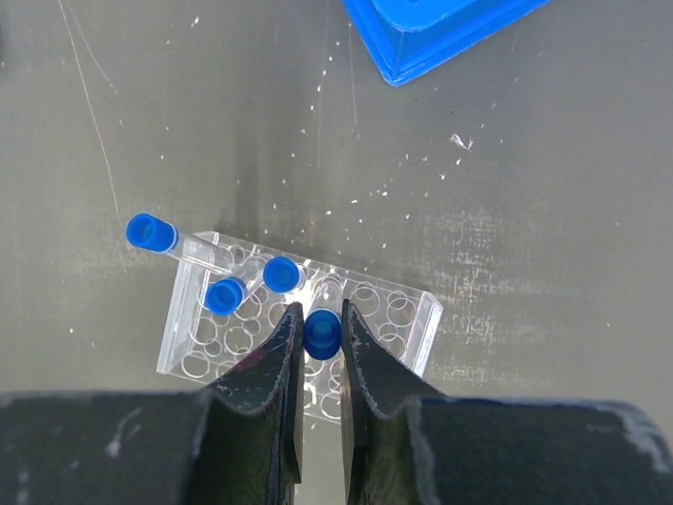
What distance is point (533, 210) from the camera at, in millimetres? 227 millimetres
Compared to point (489, 68), how much farther from the lens is point (65, 375), in millimetres? 36 millimetres
Looking at this photo, what's the depth of point (324, 46), in millimetres? 225 millimetres
the depth at point (579, 166), in millimetres? 222 millimetres
